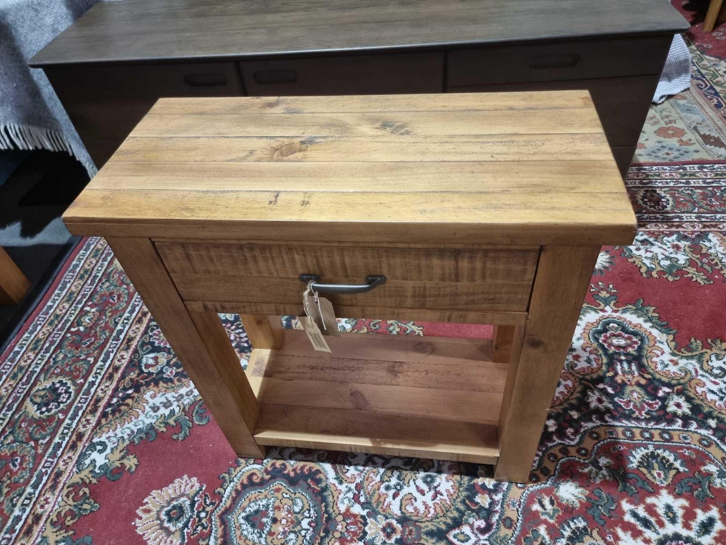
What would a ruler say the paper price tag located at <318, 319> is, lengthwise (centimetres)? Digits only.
10.8

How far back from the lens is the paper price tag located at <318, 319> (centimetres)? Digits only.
102.4

